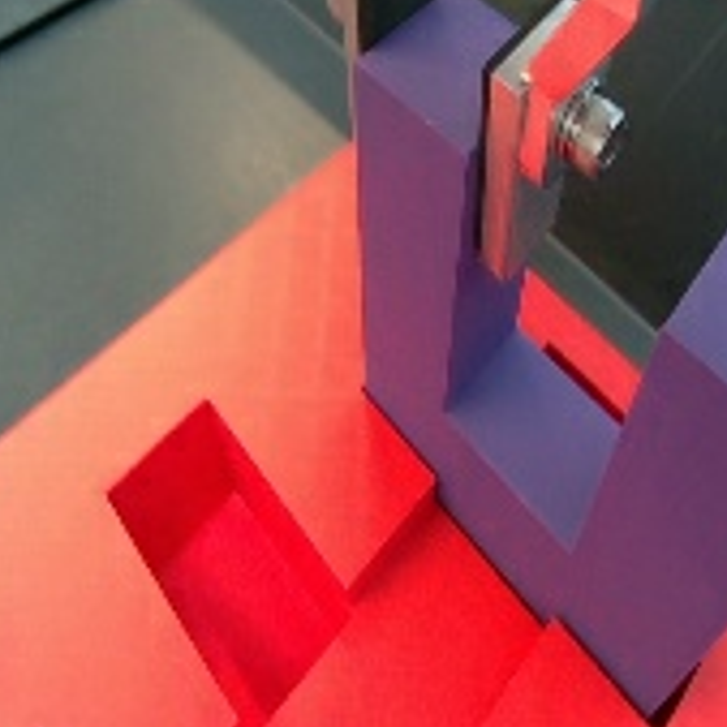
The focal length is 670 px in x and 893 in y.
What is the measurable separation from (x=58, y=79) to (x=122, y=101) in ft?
0.126

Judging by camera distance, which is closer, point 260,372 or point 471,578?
point 471,578

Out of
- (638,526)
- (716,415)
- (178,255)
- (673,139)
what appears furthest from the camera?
(178,255)

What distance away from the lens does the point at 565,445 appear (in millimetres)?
171

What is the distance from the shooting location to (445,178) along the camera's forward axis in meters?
0.130

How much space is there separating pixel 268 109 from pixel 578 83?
0.253m

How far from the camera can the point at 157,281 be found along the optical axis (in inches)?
11.47

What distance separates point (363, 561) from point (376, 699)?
2.5cm

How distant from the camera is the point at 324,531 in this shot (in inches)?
7.19

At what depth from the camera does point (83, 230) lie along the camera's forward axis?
0.306 m

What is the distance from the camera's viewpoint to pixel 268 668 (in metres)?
0.214

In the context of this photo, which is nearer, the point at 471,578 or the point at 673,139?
the point at 471,578

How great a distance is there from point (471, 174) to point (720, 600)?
0.254 ft

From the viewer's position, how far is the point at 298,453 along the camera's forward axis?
193mm

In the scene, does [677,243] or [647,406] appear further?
[677,243]

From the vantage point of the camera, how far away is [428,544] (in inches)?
7.43

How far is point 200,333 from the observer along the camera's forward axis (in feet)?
0.697

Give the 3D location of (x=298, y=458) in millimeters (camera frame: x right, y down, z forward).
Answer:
(-18, 20, 192)

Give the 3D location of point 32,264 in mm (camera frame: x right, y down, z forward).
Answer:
(-143, -32, 299)

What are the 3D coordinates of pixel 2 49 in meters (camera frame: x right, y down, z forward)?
(-0.192, -0.126, 0.364)

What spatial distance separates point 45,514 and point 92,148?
183mm

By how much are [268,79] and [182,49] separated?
5.2cm

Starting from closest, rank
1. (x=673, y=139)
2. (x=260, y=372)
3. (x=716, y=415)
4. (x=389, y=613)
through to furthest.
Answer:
1. (x=716, y=415)
2. (x=389, y=613)
3. (x=260, y=372)
4. (x=673, y=139)
